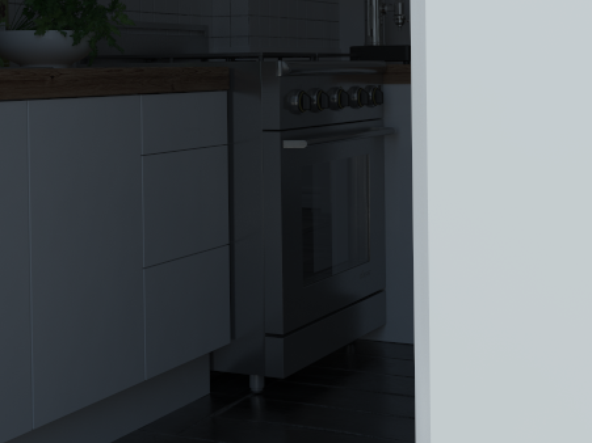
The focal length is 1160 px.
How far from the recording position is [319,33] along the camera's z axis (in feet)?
14.3

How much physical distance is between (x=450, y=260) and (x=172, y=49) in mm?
3322

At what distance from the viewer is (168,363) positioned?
288cm

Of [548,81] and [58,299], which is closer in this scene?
[548,81]

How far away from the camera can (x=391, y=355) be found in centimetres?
355

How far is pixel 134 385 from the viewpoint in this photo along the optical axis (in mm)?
2874

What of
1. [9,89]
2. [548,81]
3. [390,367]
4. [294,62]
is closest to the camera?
[548,81]

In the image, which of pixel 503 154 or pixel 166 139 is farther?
pixel 166 139

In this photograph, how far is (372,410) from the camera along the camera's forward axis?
3.00m

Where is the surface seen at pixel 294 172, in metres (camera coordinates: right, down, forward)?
(0.00, -0.13, 3.10)

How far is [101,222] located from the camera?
260cm

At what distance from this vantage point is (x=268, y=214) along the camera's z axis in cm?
306

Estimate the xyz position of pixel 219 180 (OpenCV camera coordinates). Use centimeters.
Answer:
(-20, -11, 304)

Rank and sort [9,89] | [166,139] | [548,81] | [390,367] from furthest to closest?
[390,367]
[166,139]
[9,89]
[548,81]

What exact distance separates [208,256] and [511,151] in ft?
8.53

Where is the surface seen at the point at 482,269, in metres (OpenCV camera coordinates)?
(0.07, 0.02, 0.44)

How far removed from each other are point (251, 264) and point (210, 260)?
0.13 m

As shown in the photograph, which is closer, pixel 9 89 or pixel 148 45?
pixel 9 89

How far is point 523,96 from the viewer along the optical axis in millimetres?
427

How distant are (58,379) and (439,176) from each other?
2154 millimetres

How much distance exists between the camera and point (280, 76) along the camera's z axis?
3.00 m

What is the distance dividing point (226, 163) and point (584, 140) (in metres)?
2.67

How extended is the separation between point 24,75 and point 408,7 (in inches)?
91.6
